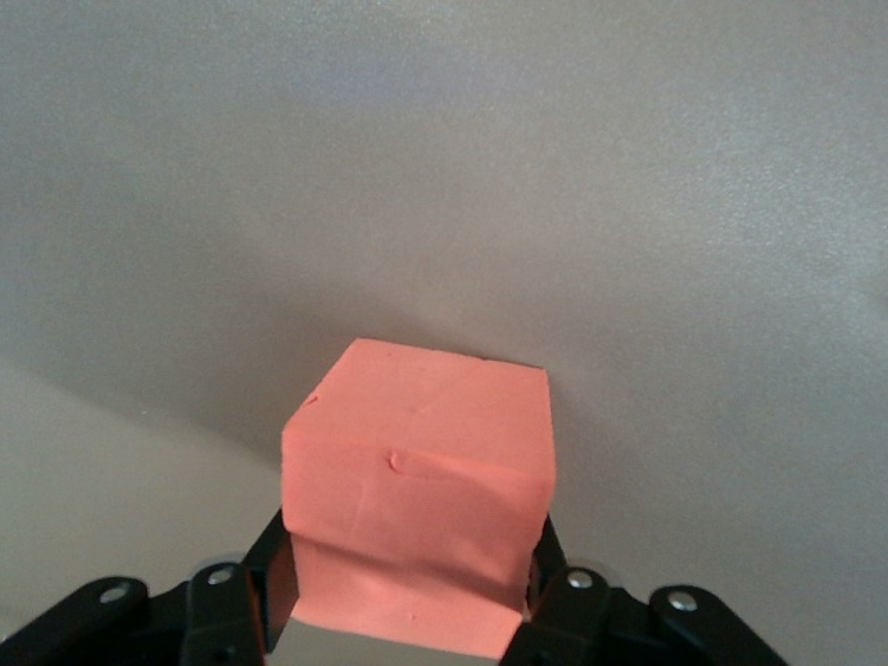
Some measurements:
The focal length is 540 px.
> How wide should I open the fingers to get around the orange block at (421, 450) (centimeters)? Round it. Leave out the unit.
6
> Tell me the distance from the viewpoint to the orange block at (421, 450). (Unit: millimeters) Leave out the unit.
114
